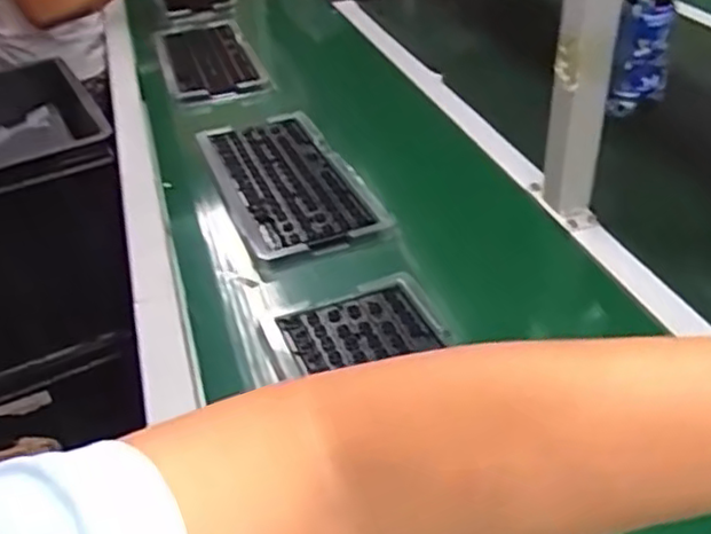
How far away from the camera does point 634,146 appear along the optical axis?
78.3 centimetres

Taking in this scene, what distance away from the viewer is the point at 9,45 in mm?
1606

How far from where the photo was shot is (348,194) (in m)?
0.867

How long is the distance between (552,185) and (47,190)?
716mm

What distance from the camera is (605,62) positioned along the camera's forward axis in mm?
707

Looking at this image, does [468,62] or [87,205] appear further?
[468,62]

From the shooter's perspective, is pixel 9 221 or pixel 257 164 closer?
pixel 257 164

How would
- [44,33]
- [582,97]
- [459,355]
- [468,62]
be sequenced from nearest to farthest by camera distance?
1. [459,355]
2. [582,97]
3. [468,62]
4. [44,33]

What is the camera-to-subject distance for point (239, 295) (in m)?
0.742

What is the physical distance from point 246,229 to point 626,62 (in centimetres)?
44.0

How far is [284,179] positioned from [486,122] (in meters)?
0.500

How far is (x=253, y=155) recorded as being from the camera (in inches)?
37.55

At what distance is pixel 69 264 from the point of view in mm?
1004

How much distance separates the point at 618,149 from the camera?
0.770 metres

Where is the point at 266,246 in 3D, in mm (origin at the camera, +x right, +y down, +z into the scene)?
(-97, -22, 793)

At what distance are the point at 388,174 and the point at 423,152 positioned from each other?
0.106 meters

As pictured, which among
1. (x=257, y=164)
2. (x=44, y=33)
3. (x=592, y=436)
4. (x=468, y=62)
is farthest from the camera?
(x=44, y=33)

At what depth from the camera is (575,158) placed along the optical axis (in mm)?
768

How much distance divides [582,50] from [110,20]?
3.834ft

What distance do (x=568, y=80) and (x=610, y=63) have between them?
0.042 meters

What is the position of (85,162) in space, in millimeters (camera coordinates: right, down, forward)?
(-408, -158, 1102)

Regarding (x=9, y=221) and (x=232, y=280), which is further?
(x=9, y=221)

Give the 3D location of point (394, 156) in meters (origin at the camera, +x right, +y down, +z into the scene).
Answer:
(0.100, -0.284, 1.877)
